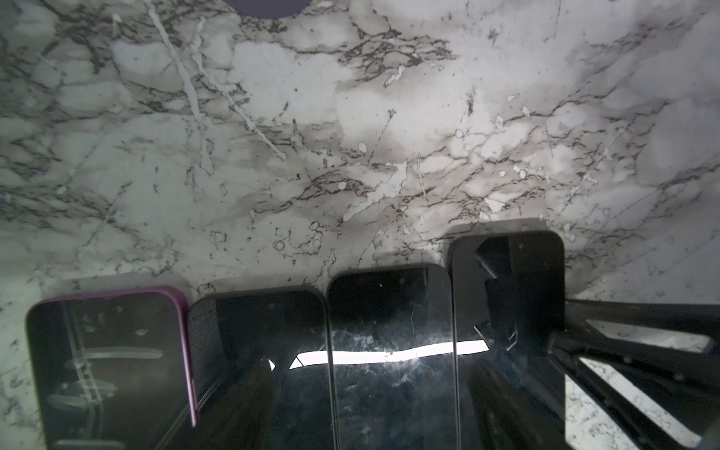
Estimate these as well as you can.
A string stretched from the spot at (x=169, y=36) to the spot at (x=108, y=270) would measure 4.7 inches.
The spot at (x=276, y=232) is at a depth of 5.6 inches.
From the viewpoint of this photo, the spot at (x=514, y=363) is 6.1 inches away.
